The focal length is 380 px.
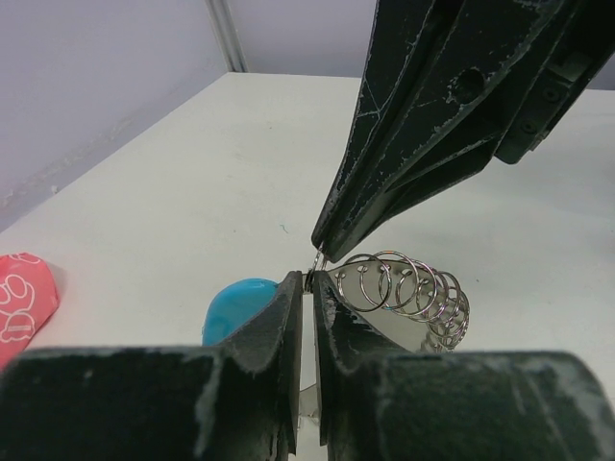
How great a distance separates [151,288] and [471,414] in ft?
1.31

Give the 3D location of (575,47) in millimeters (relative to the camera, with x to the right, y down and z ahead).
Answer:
(80, -55, 113)

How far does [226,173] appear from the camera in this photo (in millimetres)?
511

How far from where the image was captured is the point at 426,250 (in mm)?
351

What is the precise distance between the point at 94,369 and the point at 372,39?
0.11 m

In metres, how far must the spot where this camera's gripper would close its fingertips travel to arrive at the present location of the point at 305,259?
0.22

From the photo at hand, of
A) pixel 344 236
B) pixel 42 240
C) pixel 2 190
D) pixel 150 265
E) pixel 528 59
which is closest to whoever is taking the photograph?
pixel 528 59

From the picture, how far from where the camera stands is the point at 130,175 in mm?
558

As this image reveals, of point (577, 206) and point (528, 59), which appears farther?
point (577, 206)

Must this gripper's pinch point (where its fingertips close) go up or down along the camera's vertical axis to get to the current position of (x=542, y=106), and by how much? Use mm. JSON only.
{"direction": "up", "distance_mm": 60}

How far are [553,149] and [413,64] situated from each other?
0.40 m

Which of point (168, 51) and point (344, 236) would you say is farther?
point (168, 51)

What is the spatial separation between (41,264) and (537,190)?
1.713ft

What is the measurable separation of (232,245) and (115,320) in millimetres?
134

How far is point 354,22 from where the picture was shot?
0.65 meters

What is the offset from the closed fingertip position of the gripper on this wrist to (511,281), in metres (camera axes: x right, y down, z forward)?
(0.168, 0.024, 0.161)

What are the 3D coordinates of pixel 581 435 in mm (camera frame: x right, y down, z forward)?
(21, 16, 29)

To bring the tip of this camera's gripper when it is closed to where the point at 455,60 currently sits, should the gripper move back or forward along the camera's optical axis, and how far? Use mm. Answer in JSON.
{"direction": "back", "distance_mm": 53}

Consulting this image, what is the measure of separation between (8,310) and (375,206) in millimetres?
379

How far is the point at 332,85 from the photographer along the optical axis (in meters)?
0.65

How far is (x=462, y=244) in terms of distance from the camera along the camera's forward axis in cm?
34.7

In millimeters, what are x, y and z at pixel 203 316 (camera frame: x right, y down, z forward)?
(-102, 80, 345)

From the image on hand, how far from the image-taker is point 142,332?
34.5 centimetres

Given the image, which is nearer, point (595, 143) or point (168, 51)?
point (595, 143)

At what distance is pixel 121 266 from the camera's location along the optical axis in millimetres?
416

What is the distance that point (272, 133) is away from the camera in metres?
0.57

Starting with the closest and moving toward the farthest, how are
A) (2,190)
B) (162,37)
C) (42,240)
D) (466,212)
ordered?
1. (466,212)
2. (42,240)
3. (2,190)
4. (162,37)
